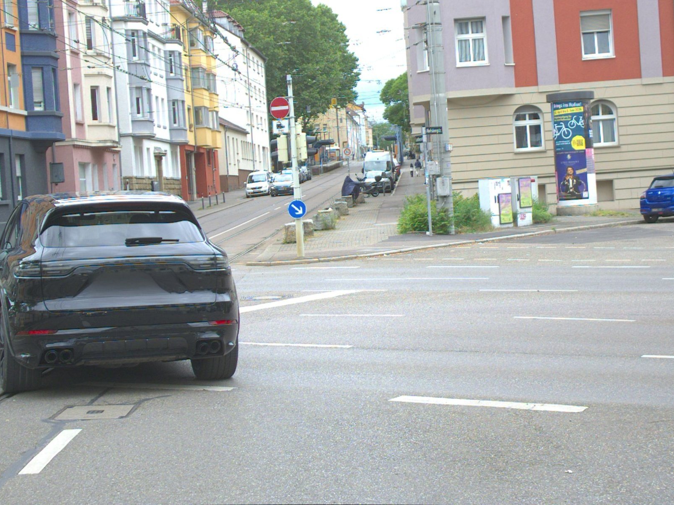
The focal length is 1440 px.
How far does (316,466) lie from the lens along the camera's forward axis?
8591 millimetres

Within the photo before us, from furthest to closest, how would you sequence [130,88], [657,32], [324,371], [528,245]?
1. [130,88]
2. [657,32]
3. [528,245]
4. [324,371]

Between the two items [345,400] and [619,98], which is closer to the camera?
[345,400]

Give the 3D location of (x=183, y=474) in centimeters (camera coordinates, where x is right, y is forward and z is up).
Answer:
(-89, 834, -128)

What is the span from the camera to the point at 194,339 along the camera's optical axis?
1119 centimetres

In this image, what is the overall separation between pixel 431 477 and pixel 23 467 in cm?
244

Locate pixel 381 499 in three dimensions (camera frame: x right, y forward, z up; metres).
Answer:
(0.24, 7.71, -1.31)

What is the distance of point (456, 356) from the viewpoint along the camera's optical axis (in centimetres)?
1384

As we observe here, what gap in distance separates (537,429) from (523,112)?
1768 inches

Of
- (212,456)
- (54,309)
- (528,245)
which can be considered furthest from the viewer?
(528,245)

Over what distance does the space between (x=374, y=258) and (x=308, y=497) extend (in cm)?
2275

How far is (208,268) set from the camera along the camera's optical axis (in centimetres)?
1122

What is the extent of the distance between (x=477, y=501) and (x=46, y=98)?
53284 millimetres

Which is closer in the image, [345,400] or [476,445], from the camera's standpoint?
[476,445]

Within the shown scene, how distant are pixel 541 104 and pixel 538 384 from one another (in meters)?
43.2

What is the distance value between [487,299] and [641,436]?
10.5 metres

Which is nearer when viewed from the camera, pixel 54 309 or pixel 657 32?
pixel 54 309

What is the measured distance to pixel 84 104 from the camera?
217 feet

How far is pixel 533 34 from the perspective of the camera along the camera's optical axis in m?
53.6

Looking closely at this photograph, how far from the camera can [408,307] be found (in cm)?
1906

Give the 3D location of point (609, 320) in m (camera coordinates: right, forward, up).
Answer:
(3.16, 16.78, -0.78)

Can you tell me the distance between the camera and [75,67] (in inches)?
2601

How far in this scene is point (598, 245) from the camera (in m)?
33.1
